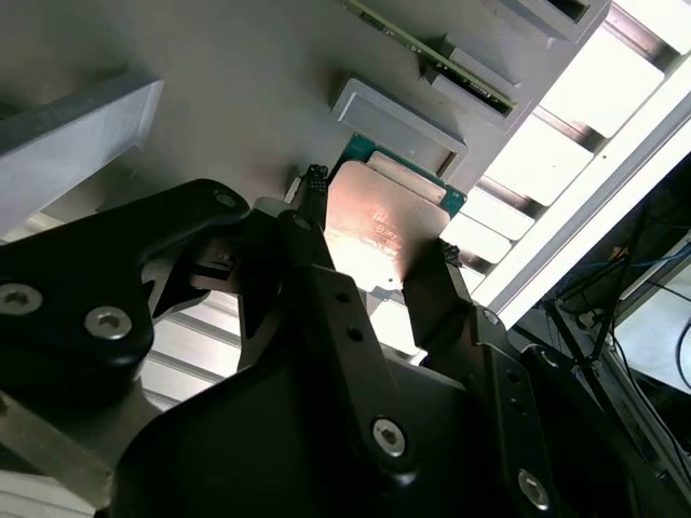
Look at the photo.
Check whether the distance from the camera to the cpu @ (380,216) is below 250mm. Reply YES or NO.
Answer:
YES
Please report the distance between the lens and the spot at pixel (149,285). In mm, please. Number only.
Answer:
89
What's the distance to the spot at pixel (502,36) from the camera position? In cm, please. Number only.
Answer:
16.5
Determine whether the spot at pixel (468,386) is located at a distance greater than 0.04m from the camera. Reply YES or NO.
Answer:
YES
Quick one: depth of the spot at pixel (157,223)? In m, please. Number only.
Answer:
0.088
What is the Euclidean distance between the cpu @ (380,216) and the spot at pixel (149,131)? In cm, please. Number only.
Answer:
11.8
